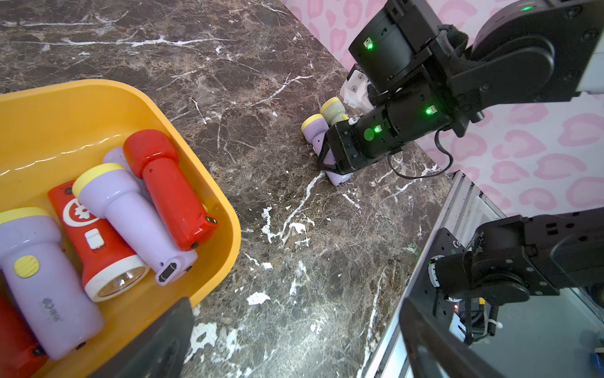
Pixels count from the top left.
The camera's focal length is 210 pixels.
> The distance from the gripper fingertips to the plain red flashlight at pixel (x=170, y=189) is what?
Something like 166 mm.
